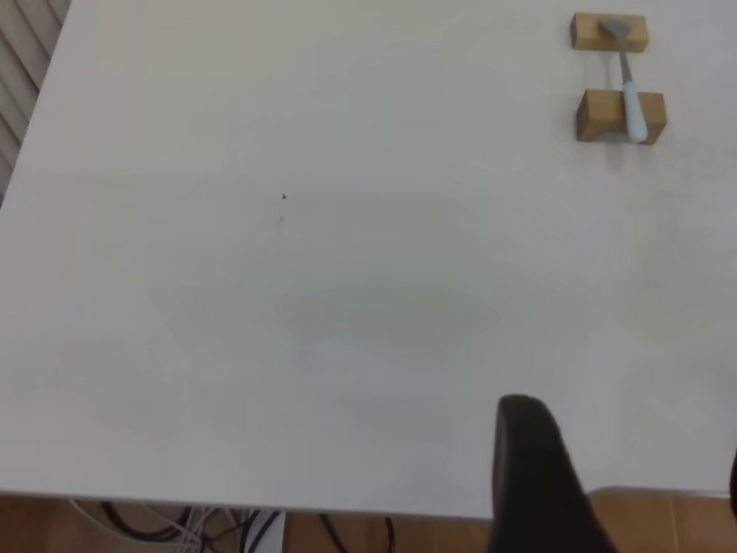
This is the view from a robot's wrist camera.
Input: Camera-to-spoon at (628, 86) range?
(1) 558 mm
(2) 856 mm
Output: (1) 558 mm
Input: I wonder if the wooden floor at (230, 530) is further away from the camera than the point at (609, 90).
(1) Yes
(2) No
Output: (1) Yes
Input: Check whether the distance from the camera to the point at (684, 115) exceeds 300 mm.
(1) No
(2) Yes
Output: (2) Yes
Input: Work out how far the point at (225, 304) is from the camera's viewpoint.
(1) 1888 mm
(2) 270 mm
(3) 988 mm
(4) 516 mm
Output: (4) 516 mm
